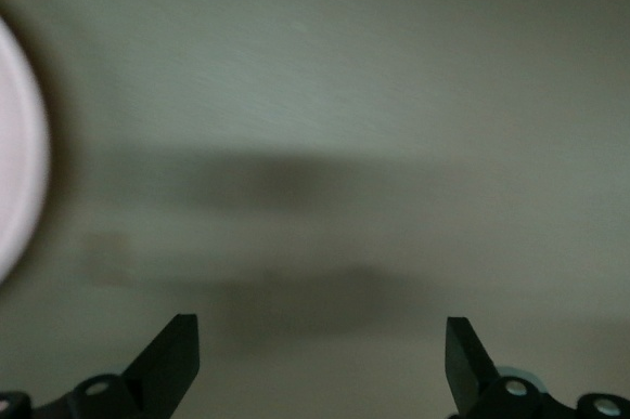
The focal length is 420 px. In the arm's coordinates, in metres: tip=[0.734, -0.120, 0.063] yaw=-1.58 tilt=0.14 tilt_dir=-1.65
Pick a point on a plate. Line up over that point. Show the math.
Plate: pixel (17, 152)
Spot straight below the gripper: (313, 265)
Offset right in the picture ~ -0.136 m
Offset up in the picture ~ 0.068 m
Picture right, in the arm's axes = (cos(yaw), sin(yaw)) = (cos(-1.58), sin(-1.58)) = (-0.009, -1.000)
Picture up, in the arm's axes = (-sin(yaw), cos(yaw)) = (1.000, -0.009)
Move = offset right * picture right + offset up * picture up = -0.136 * (-0.009, -1.000) + 0.068 * (1.000, -0.009) = (0.069, 0.135) m
Target = tip + move = (0.734, -0.120) + (0.069, 0.135) = (0.803, 0.015) m
Length of the move = sqrt(0.069**2 + 0.135**2) = 0.152 m
Lined up to begin with (within 0.02 m)? 0.152 >= 0.02, so no
